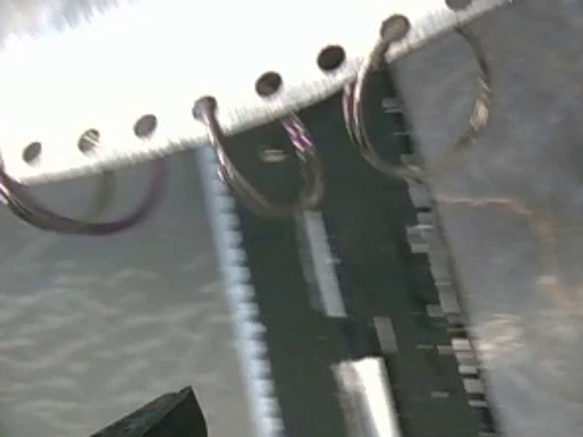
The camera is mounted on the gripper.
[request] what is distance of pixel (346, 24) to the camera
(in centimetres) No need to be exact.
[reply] 12
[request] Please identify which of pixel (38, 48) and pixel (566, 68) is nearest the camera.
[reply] pixel (38, 48)
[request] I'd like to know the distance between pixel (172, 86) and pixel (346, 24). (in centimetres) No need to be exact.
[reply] 3
